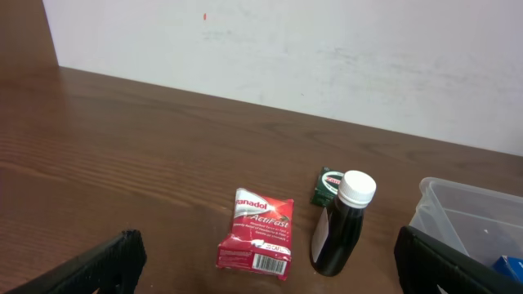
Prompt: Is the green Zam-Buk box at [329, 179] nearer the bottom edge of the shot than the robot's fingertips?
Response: no

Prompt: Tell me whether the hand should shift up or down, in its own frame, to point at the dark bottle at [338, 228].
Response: down

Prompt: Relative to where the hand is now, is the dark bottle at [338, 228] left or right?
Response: right

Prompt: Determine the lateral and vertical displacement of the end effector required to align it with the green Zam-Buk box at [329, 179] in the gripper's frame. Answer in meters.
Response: 0.092 to the right, 0.131 down

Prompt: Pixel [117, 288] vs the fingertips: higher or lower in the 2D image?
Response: lower

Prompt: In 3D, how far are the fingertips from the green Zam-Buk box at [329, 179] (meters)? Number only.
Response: 0.292

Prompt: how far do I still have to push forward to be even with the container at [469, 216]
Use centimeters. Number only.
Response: 15.4

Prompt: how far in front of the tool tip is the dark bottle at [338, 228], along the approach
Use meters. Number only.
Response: 0.113

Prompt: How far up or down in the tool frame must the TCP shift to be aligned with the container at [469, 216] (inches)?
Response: 4.7 down

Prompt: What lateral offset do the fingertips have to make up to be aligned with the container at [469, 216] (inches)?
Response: 8.8 to the right

